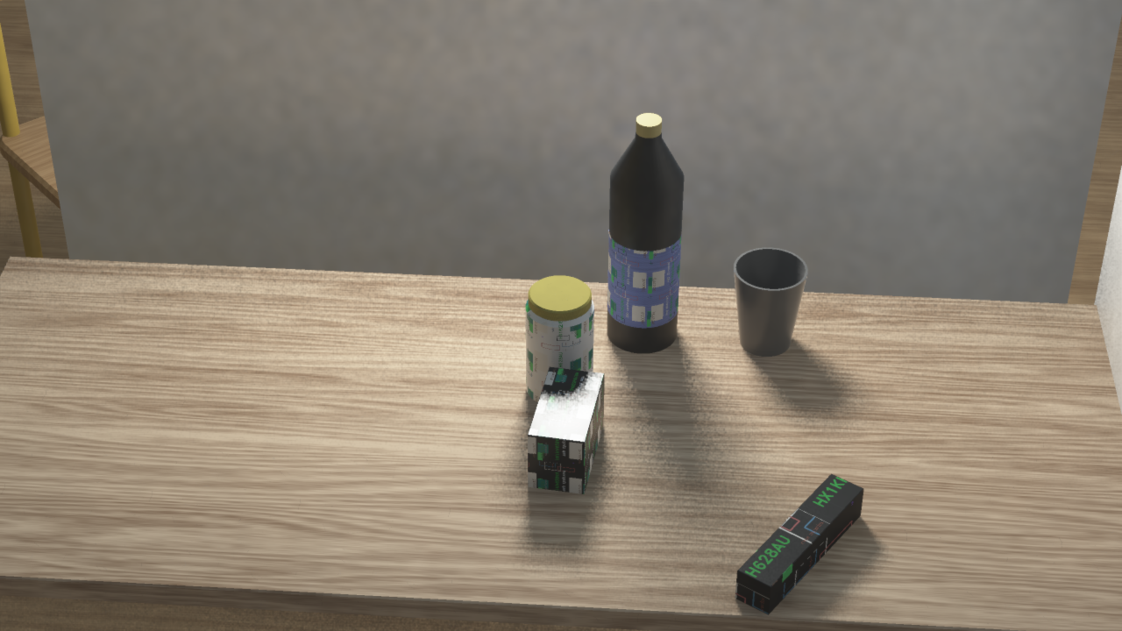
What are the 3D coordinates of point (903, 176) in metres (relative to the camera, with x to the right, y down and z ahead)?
(0.470, -0.191, 2.808)

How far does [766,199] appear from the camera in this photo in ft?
9.339

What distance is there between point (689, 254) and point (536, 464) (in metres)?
0.688

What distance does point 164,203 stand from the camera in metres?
2.925

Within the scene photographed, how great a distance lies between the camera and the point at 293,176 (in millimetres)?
2881

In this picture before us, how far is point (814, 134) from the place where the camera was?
2778 millimetres

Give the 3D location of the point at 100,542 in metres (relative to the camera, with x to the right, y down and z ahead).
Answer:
(-0.508, 0.251, 2.256)

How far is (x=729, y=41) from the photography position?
270.2 centimetres

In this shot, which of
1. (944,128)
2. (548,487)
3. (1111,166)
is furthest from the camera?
(1111,166)

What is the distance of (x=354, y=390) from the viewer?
8.110 feet

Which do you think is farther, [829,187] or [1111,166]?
[1111,166]

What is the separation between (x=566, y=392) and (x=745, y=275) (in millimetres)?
316

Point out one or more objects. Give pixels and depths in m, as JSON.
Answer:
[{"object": "box", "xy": [798, 544], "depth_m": 2.196}, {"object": "cup", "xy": [768, 299], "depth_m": 2.460}]

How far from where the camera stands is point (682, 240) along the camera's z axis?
9.509 ft

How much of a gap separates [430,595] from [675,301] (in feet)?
1.739

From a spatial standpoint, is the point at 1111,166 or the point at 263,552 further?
the point at 1111,166

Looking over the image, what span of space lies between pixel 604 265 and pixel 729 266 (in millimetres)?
179

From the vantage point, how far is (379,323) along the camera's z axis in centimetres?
257.9
